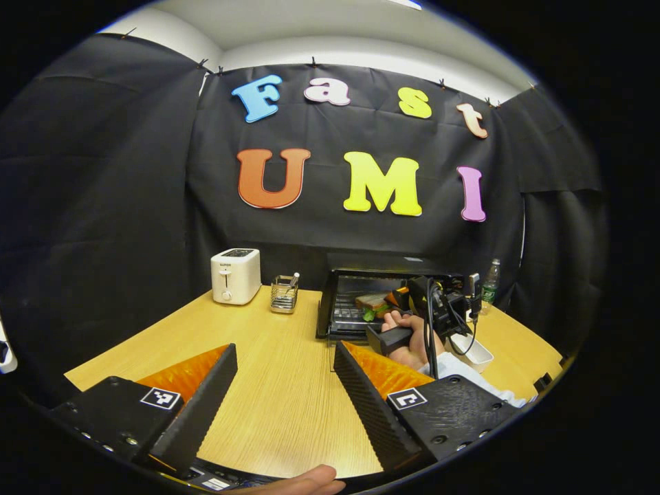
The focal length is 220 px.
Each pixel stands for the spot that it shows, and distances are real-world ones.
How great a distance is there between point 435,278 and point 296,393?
1.281 ft

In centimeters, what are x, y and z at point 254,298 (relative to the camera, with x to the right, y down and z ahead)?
(-25.5, 20.0, 69.8)

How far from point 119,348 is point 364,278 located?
1.875 feet

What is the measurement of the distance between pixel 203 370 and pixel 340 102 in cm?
118.4

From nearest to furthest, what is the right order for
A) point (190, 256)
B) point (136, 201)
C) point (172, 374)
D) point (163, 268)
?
point (172, 374)
point (136, 201)
point (163, 268)
point (190, 256)

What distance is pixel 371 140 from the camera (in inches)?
34.90

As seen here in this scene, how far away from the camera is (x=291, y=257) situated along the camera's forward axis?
2.935ft

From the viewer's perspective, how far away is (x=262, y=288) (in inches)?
32.04

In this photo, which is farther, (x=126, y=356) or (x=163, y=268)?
(x=163, y=268)

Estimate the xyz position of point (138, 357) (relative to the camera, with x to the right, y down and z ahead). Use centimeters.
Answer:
(-35.9, 25.2, 25.0)

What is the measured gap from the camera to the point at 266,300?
2.254ft

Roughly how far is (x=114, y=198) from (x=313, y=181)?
786mm

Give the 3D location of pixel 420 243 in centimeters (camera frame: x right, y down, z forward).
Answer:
(39.8, -2.0, 90.4)

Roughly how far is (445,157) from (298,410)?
118.9 centimetres

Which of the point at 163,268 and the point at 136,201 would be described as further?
the point at 163,268

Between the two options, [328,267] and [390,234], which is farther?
[390,234]

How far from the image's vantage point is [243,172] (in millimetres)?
855

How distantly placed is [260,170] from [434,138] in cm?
88.1

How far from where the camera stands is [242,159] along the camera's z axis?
849 mm

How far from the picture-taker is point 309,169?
880mm

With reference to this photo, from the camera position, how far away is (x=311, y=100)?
33.29 inches

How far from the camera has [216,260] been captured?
58.2 cm

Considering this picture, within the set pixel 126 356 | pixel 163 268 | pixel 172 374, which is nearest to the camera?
pixel 172 374
